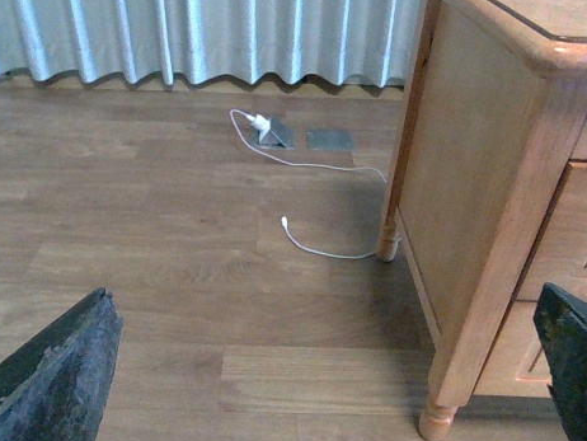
Query: Straight-line distance, the spot at pixel (411, 148) to the spot at pixel (418, 286), in cm?
Result: 22.7cm
Query: Which of the spot at pixel (116, 122) and the spot at pixel (290, 226) is the camera farther from?
Result: The spot at pixel (116, 122)
Query: How far does the spot at pixel (311, 203) lie from the point of view of this shot, in cm?
Result: 114.8cm
Query: quick q: the spot at pixel (418, 286) under 170cm from the cam? Yes or no?
Result: Yes
Query: In this picture, how far from the camera is the spot at pixel (308, 397), in cm?
Result: 72.7cm
Query: If I'm looking through this camera, how far away is the spot at pixel (419, 64), in cm?
Result: 73.1cm
